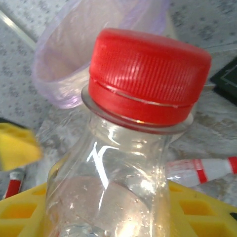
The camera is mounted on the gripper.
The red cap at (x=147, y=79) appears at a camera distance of 0.054 m.
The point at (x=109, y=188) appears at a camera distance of 0.062 m.
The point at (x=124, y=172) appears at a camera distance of 0.064 m.
